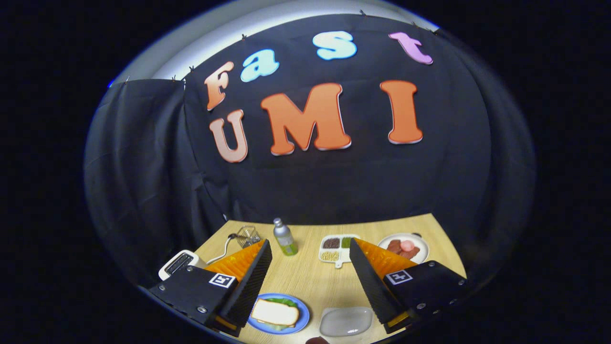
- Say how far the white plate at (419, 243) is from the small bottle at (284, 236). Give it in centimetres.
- 49.0 cm
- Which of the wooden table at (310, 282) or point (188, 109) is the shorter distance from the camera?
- The wooden table at (310, 282)
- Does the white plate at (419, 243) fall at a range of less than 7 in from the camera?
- No
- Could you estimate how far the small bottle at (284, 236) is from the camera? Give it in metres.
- 0.503 m
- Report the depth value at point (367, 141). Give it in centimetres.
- 53.0 cm
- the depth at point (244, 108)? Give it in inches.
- 24.1 in
